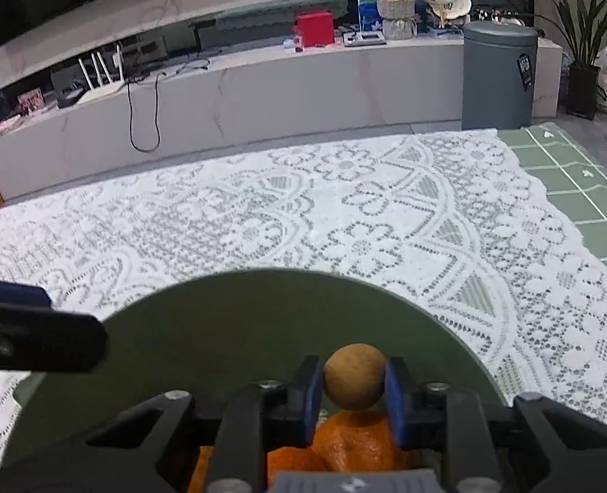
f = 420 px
- farther from lens, the oranges seen at (356, 443) or the bowl seen at (225, 321): the bowl
- camera range to the small round brown fruit seen at (354, 375): 135 mm
- real distance the bowl seen at (225, 321) to the small round brown fruit seen at (354, 375): 86 mm
